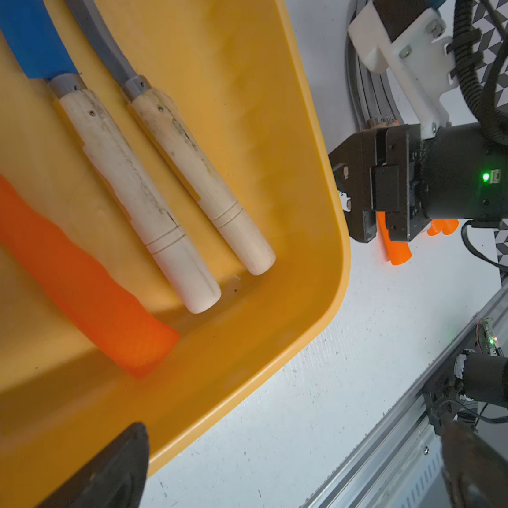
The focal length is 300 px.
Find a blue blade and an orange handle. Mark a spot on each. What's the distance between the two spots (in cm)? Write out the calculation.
Blue blade: pixel (15, 0), depth ≈ 14.2 cm
Orange handle: pixel (106, 312), depth ≈ 15.5 cm
Difference in the image plane ≈ 14.7 cm
Depth difference = 15.5 − 14.2 = 1.3 cm
Distance = √(difference in the image plane² + depth difference²) = √(14.7² + 1.3²) = 14.8 cm
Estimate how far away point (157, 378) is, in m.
0.170
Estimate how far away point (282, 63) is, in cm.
17.9
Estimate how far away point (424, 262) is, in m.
0.400
